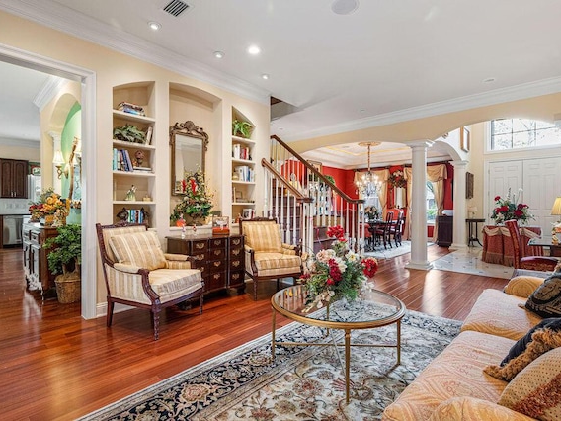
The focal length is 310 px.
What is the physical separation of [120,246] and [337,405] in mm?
2553

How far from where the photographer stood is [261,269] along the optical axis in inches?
160

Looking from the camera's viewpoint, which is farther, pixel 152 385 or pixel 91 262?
pixel 91 262

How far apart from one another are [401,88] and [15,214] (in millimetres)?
10415

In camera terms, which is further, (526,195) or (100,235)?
(526,195)

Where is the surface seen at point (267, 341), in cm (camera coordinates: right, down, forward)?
(-12, 119, 280)

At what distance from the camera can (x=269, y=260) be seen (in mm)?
4126

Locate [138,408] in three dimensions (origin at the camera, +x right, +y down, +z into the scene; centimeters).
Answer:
(-86, 120, 185)

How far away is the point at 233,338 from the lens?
287 cm

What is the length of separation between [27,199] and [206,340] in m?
9.20

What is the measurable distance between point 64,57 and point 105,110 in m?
0.59

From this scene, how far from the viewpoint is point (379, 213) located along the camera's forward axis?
1119 centimetres

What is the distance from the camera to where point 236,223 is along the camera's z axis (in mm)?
4938

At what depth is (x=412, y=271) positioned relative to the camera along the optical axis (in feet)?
19.6

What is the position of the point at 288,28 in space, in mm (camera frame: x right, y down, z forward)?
(89, -1988, 3376)

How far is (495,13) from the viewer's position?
314cm

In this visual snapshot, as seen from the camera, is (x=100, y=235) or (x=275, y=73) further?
(x=275, y=73)

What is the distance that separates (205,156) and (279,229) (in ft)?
5.19

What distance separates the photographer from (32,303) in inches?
148

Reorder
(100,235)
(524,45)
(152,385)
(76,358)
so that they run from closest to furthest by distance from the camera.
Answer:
(152,385)
(76,358)
(100,235)
(524,45)

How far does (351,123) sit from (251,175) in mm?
3009

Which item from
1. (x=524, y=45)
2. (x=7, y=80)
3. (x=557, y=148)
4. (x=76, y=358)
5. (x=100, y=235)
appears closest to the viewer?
(x=76, y=358)

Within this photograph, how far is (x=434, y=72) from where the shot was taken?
14.7 feet
